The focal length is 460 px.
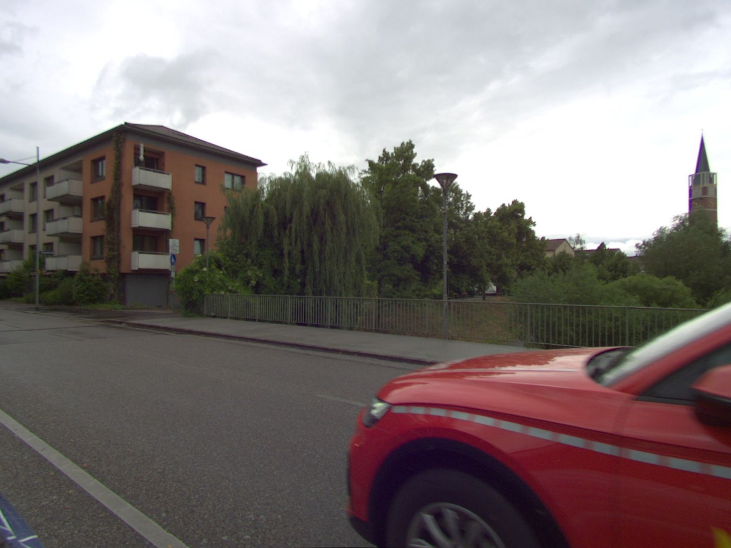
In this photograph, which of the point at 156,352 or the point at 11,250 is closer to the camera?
the point at 156,352

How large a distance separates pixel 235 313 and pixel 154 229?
645 inches

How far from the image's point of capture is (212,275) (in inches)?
797

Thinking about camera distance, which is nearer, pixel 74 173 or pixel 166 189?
pixel 166 189

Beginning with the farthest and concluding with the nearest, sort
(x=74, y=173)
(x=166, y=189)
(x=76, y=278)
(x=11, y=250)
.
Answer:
(x=11, y=250) → (x=74, y=173) → (x=166, y=189) → (x=76, y=278)

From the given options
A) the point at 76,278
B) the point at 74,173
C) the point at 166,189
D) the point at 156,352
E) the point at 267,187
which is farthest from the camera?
the point at 74,173

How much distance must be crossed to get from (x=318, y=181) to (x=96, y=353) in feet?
51.1

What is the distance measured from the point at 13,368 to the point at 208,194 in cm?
2874

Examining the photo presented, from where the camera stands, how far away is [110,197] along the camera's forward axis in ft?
99.2

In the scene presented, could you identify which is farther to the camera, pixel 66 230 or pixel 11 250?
pixel 11 250

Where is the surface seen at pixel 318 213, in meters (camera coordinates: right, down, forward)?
(-2.45, -2.98, 23.07)

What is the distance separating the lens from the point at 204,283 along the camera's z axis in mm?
19866

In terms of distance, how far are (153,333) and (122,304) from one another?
17.5 meters

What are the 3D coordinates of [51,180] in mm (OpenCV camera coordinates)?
(-27008, -7767, 38202)

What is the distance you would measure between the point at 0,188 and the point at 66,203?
17.6m

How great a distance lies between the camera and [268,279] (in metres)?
21.9

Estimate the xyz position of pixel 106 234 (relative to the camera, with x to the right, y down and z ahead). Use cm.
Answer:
(-1770, -264, 3042)

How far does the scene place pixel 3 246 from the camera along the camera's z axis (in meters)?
42.3

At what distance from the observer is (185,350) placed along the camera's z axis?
35.2 feet

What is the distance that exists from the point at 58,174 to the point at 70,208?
2.79 meters

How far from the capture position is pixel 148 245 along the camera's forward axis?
1266 inches

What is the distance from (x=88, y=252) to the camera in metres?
33.1

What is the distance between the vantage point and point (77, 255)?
35483 mm
